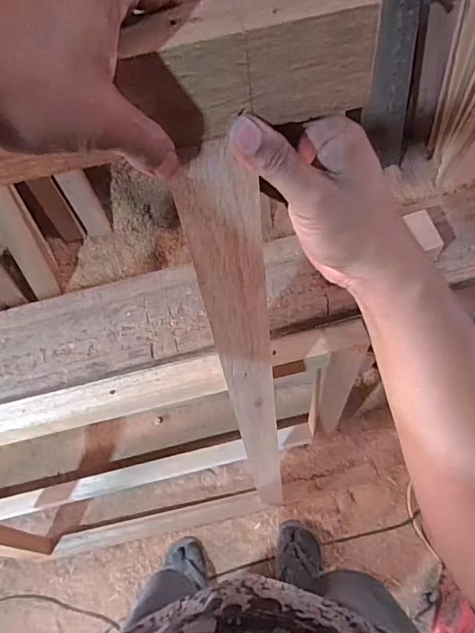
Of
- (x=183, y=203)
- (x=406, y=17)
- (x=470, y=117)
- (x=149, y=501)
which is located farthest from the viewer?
(x=149, y=501)

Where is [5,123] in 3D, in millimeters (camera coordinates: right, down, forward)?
(-92, -76, 184)

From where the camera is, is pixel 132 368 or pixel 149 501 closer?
pixel 132 368

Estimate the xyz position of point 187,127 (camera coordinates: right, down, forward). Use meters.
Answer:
(-0.027, -0.102, 0.253)

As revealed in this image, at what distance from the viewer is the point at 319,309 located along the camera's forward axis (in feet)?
1.972

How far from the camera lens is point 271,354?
62.3 centimetres

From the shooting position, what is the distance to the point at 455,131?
1192 mm

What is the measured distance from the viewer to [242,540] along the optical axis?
1.246m

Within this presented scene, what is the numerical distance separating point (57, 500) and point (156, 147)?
3.981 feet

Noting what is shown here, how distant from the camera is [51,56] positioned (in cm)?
18.1

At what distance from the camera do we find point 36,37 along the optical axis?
0.575 feet

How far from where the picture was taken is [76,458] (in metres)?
1.311

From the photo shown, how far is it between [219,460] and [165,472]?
0.147 metres

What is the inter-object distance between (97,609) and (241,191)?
1.266 m

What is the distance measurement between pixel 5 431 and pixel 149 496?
76.7cm

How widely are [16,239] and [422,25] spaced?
39.78 inches

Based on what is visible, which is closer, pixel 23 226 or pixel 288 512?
pixel 23 226

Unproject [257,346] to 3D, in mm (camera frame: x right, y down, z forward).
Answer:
(21, 30, 470)

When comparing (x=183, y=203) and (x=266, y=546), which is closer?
(x=183, y=203)

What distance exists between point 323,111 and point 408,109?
3.544 ft

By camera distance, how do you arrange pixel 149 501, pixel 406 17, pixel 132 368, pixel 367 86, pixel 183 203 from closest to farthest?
pixel 367 86, pixel 183 203, pixel 132 368, pixel 406 17, pixel 149 501

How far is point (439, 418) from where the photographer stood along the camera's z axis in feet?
0.966

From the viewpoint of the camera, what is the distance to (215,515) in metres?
1.262
